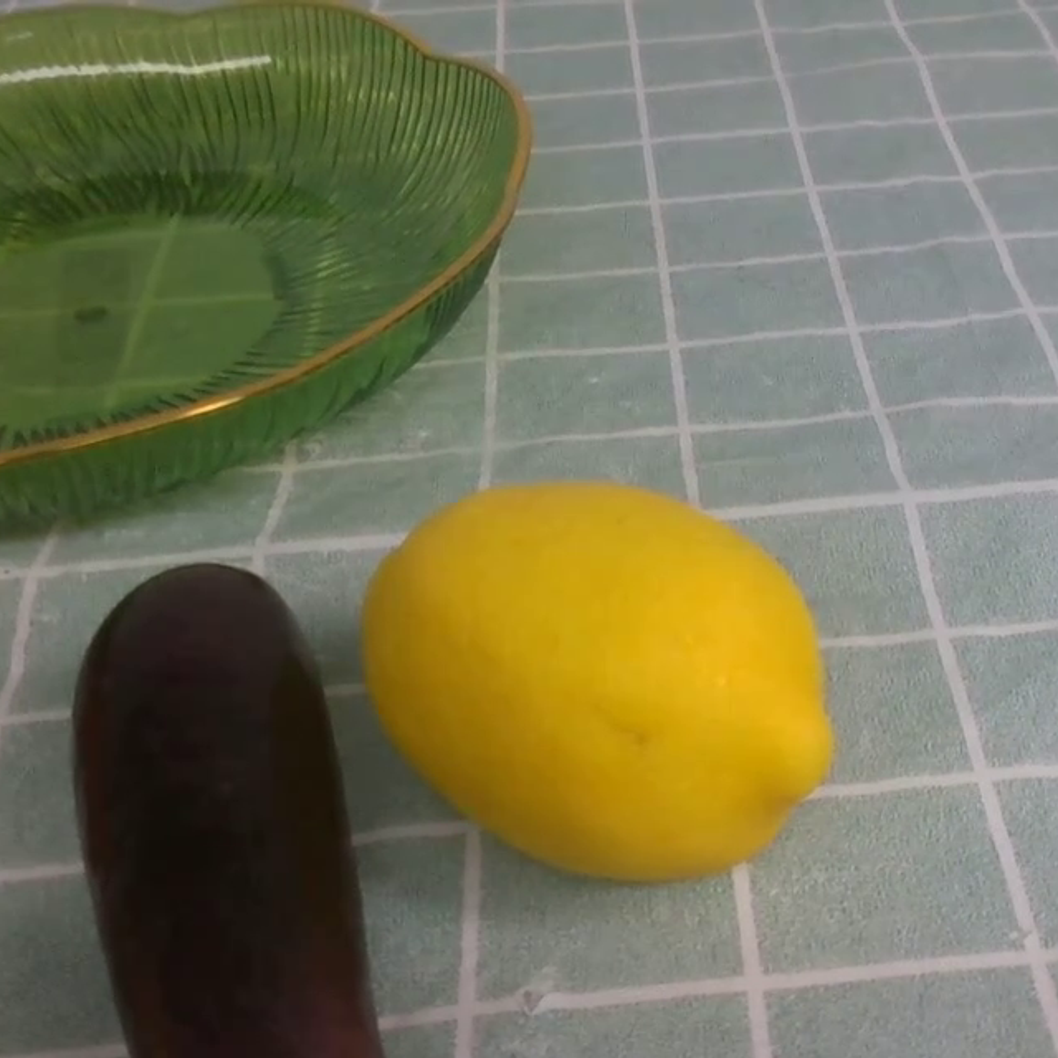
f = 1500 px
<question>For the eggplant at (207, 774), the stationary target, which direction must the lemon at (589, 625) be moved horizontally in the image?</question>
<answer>left</answer>
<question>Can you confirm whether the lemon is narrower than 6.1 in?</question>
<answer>yes</answer>
